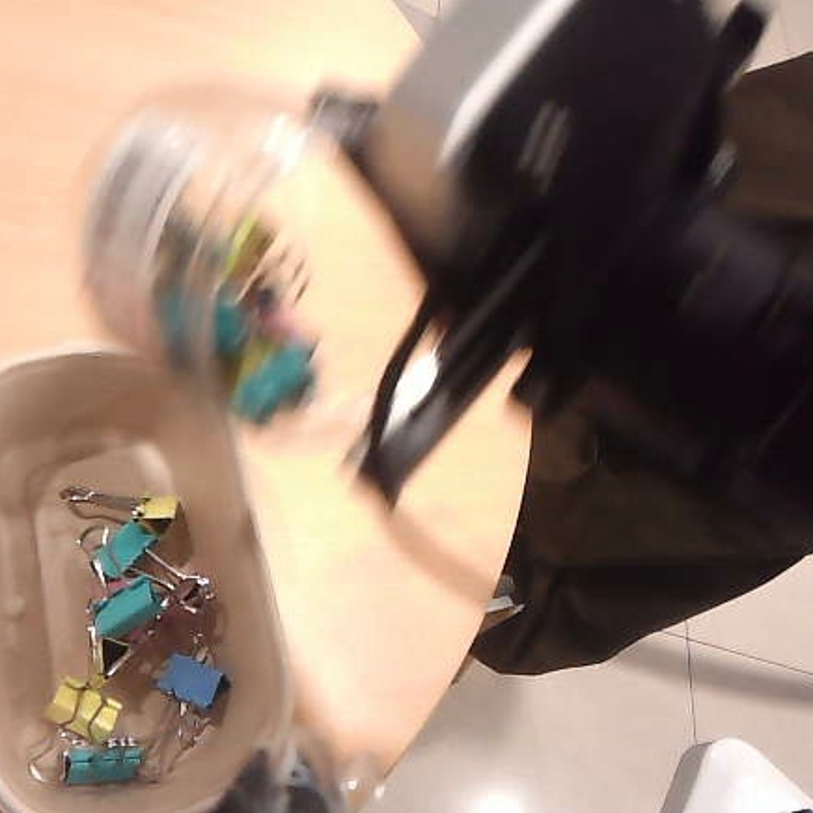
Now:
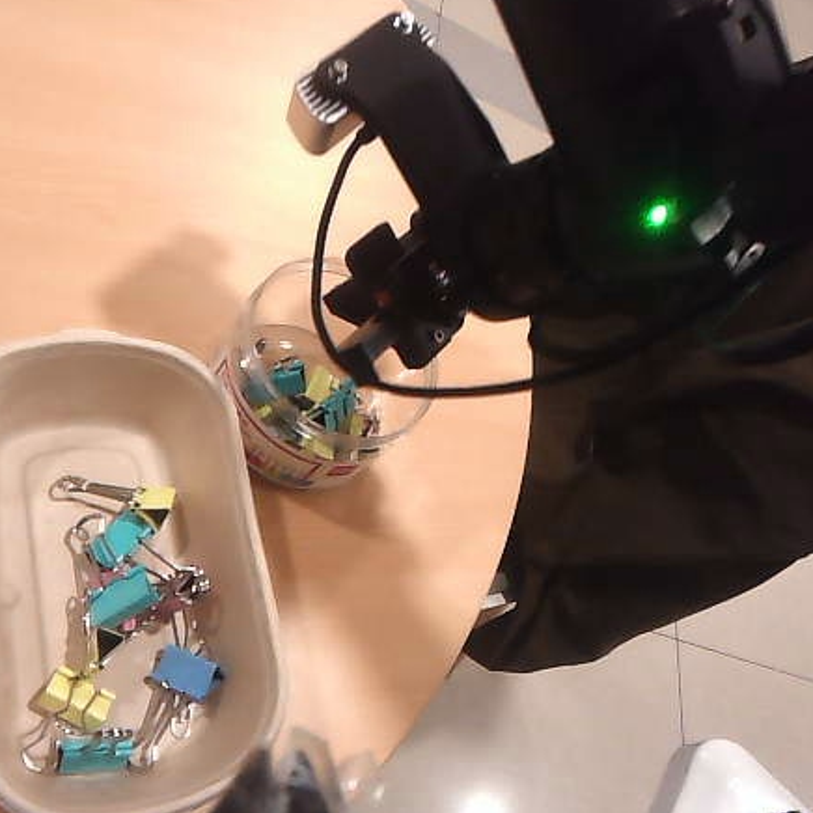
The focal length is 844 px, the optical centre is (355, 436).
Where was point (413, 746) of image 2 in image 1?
[422, 751]
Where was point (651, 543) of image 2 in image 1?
[657, 543]
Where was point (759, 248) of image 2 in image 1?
moved
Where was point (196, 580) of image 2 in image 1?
[201, 589]
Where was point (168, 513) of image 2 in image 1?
[171, 522]
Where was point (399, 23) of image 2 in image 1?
moved
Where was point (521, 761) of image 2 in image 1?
[532, 764]
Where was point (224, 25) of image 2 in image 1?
[220, 35]
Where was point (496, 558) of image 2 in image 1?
[501, 561]
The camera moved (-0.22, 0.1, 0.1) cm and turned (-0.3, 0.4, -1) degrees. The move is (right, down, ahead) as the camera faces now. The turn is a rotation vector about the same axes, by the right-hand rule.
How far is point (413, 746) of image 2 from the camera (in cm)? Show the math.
In image 1: (422, 751)
Lens distortion: small
Without the rotation = (422, 751) rotated by (0.3, -0.4, 1) degrees = (410, 747)
Shift in x = 410 - 413 = -3 px, too small to triangulate
Depth by eye ≈ 129.1 cm
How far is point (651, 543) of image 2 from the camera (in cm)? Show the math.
In image 1: (657, 543)
Lens distortion: small
Without the rotation = (657, 543) rotated by (0.3, -0.4, 1) degrees = (648, 543)
Shift in x = 648 - 651 = -3 px, too small to triangulate
Depth by eye ≈ 76.3 cm
